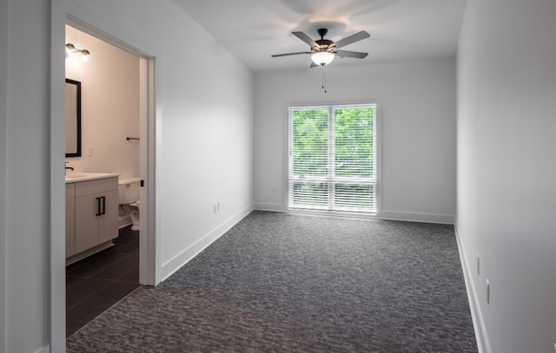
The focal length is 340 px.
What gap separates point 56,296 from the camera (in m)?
1.93

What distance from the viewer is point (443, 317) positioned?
2387 millimetres

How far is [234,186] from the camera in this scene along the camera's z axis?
521 cm

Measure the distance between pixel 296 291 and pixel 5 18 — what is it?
2.56 meters

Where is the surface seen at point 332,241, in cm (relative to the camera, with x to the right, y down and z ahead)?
(69, 83, 428)

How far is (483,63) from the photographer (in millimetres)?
2248

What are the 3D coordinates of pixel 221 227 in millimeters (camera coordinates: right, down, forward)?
(-774, 697, 4582)

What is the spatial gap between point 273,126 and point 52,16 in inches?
168

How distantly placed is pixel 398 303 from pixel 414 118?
3476 mm

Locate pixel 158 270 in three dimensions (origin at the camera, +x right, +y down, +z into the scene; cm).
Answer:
(-106, 83, 299)

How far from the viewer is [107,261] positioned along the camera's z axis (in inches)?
142

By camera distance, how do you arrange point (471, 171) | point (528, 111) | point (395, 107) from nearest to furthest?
point (528, 111)
point (471, 171)
point (395, 107)

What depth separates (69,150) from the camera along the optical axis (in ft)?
15.0

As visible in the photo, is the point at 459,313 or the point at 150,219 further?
the point at 150,219

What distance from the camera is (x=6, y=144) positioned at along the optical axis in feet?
5.32

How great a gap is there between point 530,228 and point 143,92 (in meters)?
2.81

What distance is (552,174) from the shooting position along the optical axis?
960 mm

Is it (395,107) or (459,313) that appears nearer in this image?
(459,313)

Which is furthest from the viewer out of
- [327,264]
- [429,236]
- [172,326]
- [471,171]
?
[429,236]

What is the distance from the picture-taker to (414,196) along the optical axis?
534cm

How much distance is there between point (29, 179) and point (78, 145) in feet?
11.0

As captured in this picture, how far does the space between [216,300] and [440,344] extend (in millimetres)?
1592

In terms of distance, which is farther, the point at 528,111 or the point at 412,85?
the point at 412,85
